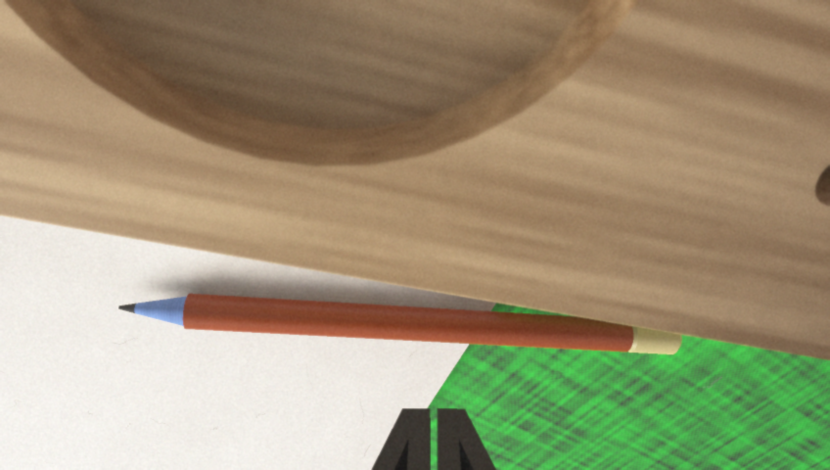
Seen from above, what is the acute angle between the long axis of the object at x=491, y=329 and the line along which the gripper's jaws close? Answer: 9 deg
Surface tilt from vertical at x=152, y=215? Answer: 90 deg
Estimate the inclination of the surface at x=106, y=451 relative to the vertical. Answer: 90 deg
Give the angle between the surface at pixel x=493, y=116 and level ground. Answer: 90 deg
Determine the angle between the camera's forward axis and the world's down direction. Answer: 35 deg
